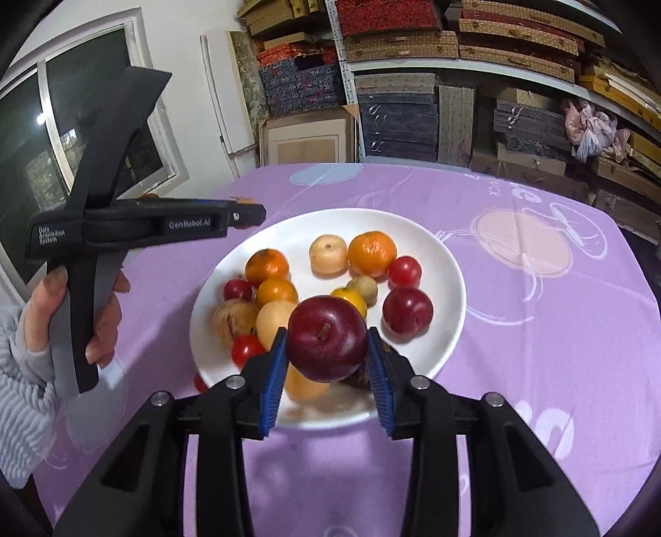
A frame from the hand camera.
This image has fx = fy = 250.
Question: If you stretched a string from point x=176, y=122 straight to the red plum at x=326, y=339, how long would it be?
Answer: roughly 1456mm

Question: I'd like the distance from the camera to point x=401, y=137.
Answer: roughly 1091mm

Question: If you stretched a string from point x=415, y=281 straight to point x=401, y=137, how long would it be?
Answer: roughly 1134mm

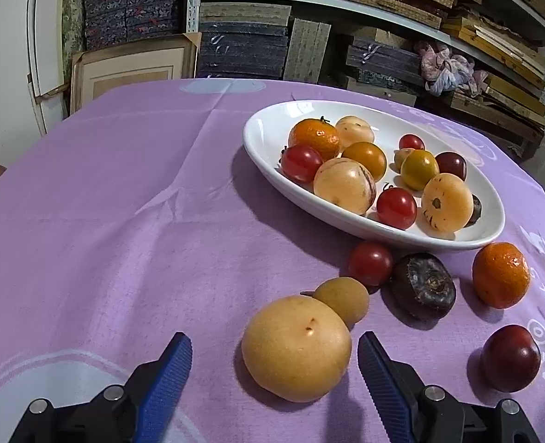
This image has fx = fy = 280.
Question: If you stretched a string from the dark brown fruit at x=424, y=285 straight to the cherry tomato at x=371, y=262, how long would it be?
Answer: roughly 35mm

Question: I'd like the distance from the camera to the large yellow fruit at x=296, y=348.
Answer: roughly 95mm

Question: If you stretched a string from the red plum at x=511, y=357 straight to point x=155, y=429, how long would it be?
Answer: roughly 168mm

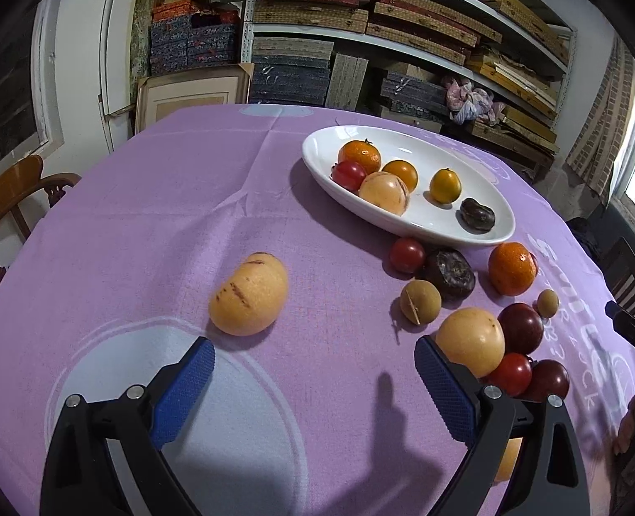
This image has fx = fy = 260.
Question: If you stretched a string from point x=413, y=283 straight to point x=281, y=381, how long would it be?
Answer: roughly 99mm

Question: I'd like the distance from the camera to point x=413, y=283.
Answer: roughly 153mm

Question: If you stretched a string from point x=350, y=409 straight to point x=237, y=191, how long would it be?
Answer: roughly 216mm

